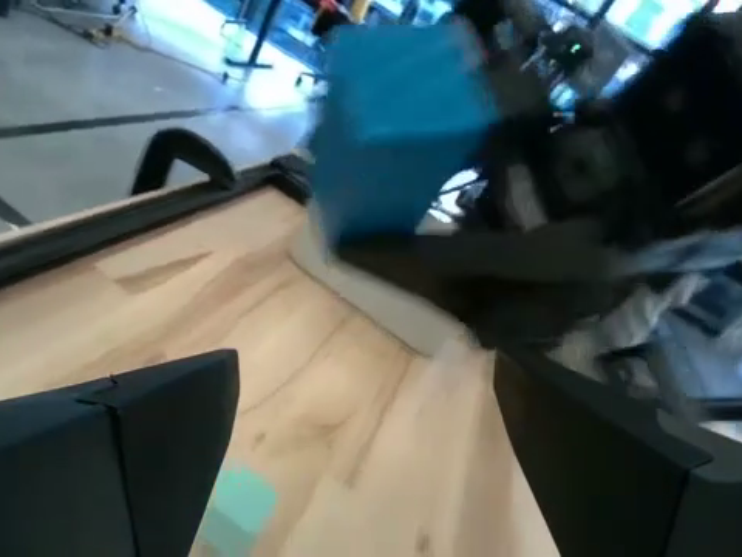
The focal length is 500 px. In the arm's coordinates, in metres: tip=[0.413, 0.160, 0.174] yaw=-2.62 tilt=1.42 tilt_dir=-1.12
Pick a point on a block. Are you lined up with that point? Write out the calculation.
Block: pixel (405, 126)
Going straight down, the gripper lands: below the image
Offset right in the image ≈ -0.015 m
Offset up in the image ≈ 0.018 m
Image right, in the arm's axes = (cos(yaw), sin(yaw)) = (cos(-2.62), sin(-2.62)) = (-0.867, -0.498)
Image up, in the arm's axes = (-sin(yaw), cos(yaw)) = (0.498, -0.867)
Move = offset right · image right + offset up · image up = -0.015 · (-0.867, -0.498) + 0.018 · (0.498, -0.867) = (0.022, -0.008) m
New position = tip + move = (0.413, 0.160) + (0.022, -0.008) = (0.435, 0.152) m
Distance to move = √(0.022² + (-0.008)²) = 0.023 m
Lined up (within 0.02 m)? 0.023 ≥ 0.02, so no
